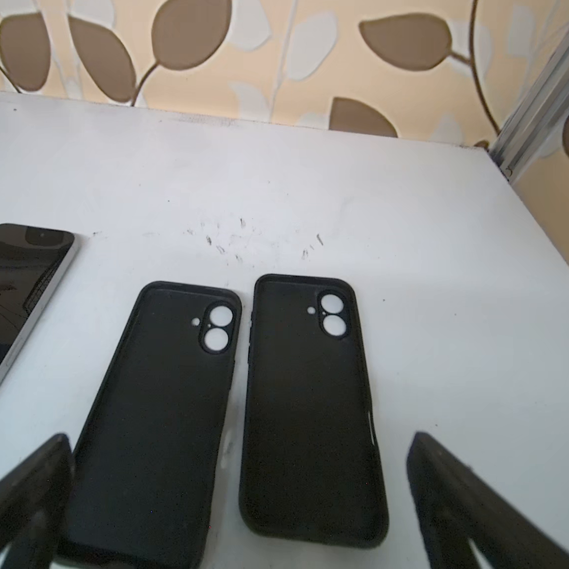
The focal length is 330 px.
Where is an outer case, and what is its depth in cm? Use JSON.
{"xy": [312, 471], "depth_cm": 17.5}
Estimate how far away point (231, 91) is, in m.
0.445
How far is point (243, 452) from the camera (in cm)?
17.8
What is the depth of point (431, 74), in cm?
40.8
